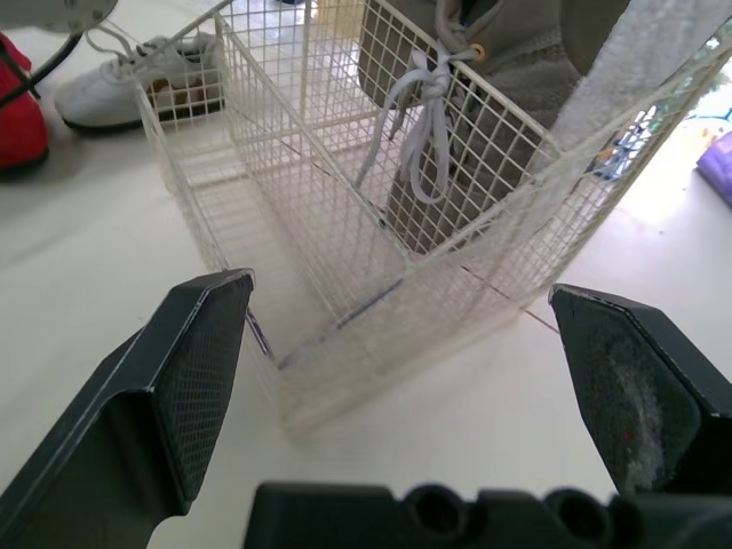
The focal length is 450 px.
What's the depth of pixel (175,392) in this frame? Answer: Approximately 6.3 cm.
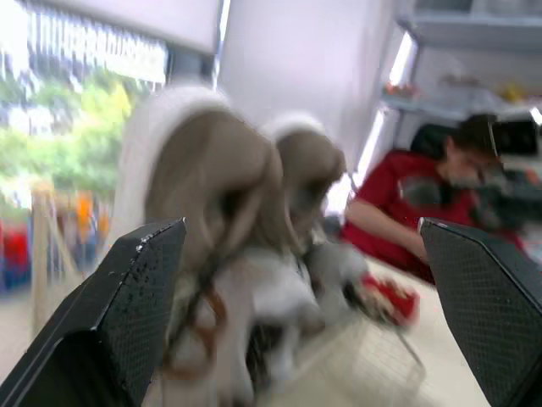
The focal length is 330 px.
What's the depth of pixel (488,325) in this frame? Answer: Approximately 7.0 cm.
